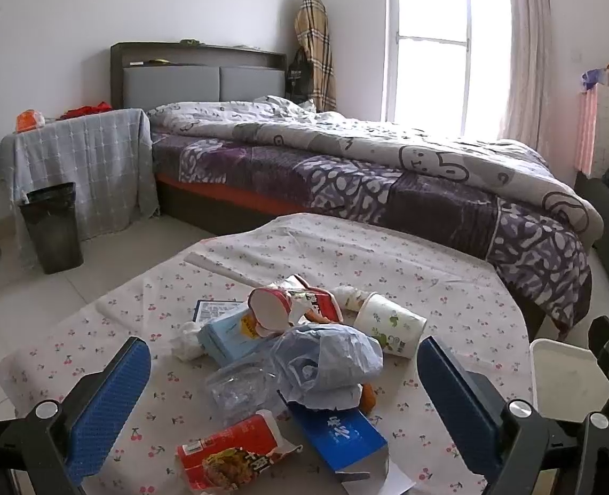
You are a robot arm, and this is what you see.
[INFO] measured depth of the cherry-print table at [419, 274]: 54.9 cm
[INFO] the light blue box at [227, 330]–the black waste basket at [53, 226] distance: 96.7 cm
[INFO] the paper cup at [389, 322] → the crumpled blue plastic bag at [328, 362] length: 14.9 cm
